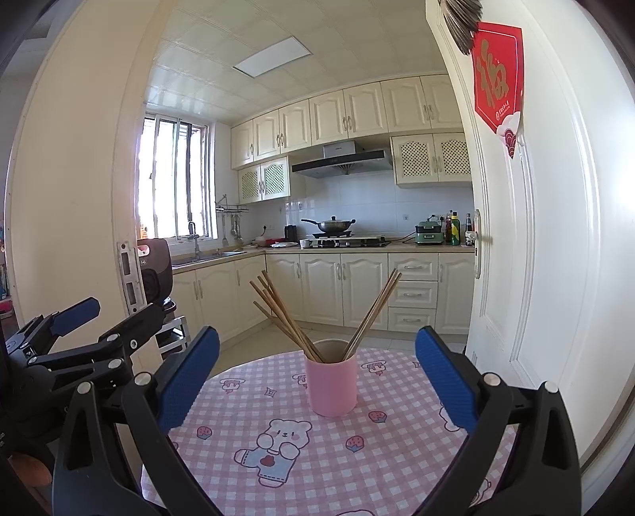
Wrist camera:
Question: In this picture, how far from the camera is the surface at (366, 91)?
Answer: 181.5 cm

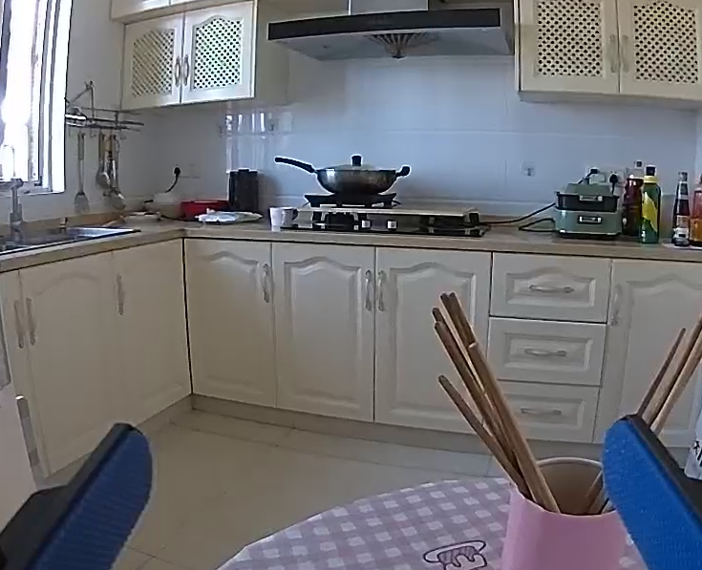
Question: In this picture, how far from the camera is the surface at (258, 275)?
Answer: 219.9 cm

